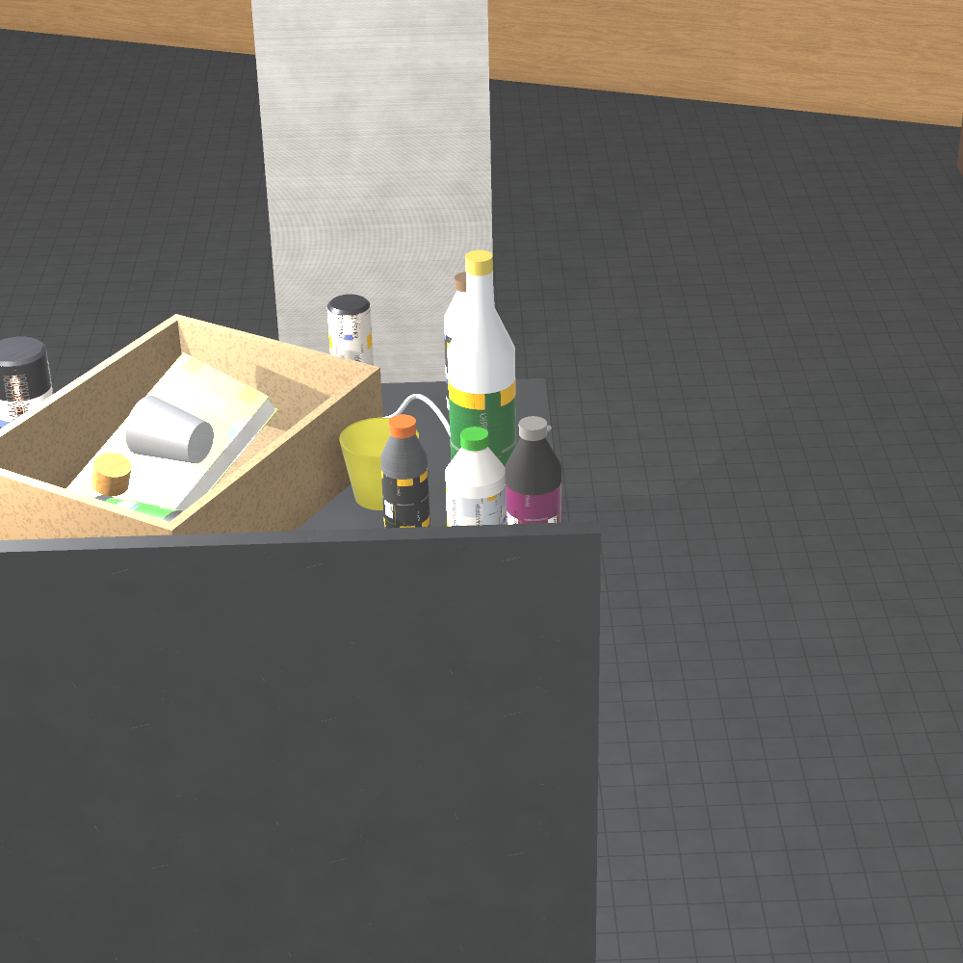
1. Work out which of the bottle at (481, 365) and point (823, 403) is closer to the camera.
bottle at (481, 365)
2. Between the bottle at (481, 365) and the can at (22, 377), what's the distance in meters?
0.59
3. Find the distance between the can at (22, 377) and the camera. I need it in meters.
2.44
